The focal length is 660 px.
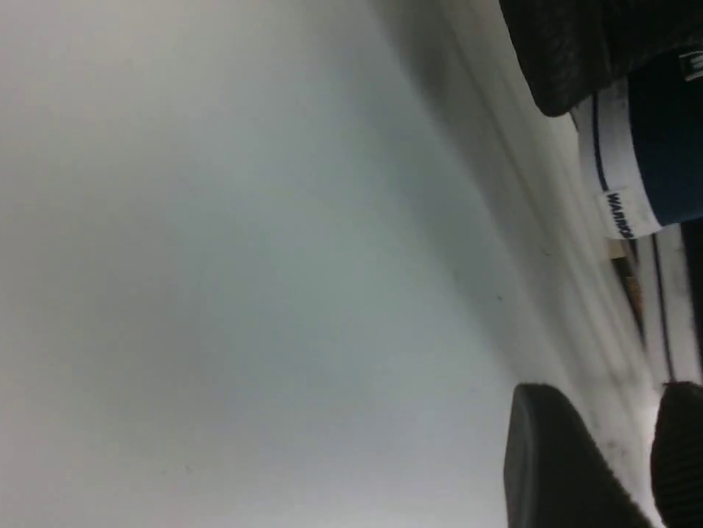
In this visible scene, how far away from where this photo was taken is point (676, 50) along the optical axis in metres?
0.294

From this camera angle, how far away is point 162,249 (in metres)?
0.186

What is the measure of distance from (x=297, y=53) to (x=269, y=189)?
7.2 cm

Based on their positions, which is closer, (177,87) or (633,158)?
(177,87)

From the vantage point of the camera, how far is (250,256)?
217mm

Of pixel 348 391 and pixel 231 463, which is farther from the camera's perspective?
pixel 348 391

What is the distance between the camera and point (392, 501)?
25.9 centimetres

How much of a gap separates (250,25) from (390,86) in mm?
104

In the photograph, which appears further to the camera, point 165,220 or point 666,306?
point 666,306

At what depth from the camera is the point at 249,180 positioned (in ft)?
0.737

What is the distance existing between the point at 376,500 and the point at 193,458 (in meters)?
0.094

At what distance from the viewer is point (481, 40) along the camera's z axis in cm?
47.6

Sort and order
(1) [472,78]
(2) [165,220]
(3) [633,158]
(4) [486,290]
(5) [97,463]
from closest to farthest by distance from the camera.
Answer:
(5) [97,463], (2) [165,220], (3) [633,158], (4) [486,290], (1) [472,78]

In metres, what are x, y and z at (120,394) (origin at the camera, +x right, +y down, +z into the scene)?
(-0.058, 0.033, 0.166)

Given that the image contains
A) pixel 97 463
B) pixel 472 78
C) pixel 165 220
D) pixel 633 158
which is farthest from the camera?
pixel 472 78

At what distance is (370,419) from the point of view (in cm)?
25.7

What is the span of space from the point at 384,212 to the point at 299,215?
65 mm

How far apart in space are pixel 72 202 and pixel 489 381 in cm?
25.0

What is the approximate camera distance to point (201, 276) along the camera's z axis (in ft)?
0.646

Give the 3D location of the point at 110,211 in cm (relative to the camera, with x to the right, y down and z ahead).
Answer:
(-6.3, -1.4, 17.4)

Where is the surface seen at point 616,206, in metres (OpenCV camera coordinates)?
(0.126, -0.027, 0.314)

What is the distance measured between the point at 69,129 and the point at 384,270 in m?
0.150

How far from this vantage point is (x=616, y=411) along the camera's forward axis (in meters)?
0.556
